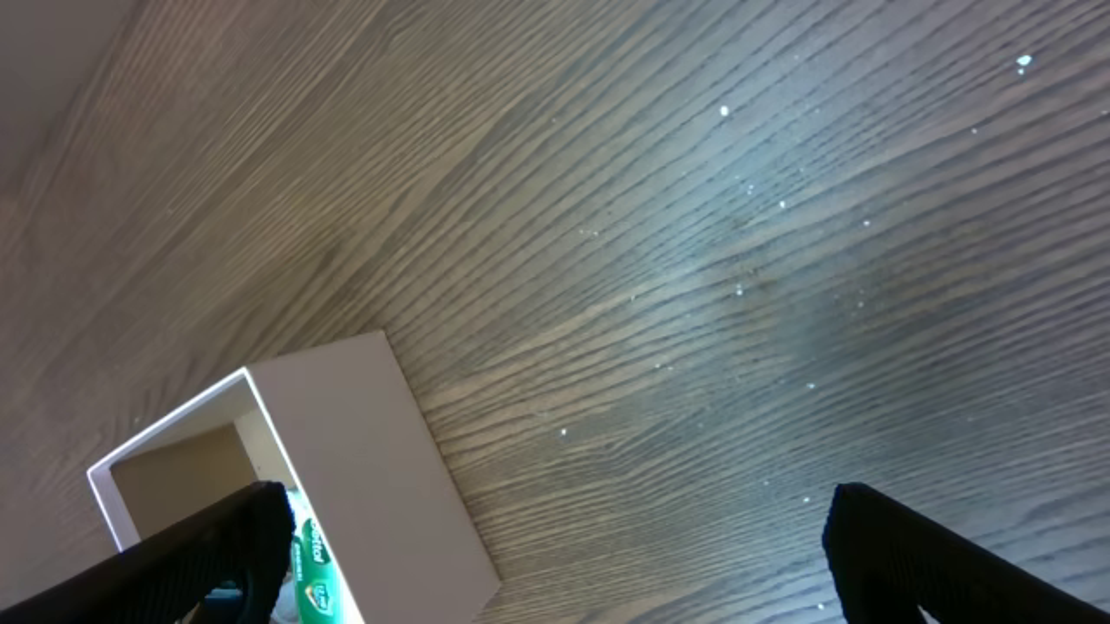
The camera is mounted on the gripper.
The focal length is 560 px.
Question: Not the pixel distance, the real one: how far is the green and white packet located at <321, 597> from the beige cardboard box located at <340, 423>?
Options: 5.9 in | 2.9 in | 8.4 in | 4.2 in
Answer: 4.2 in

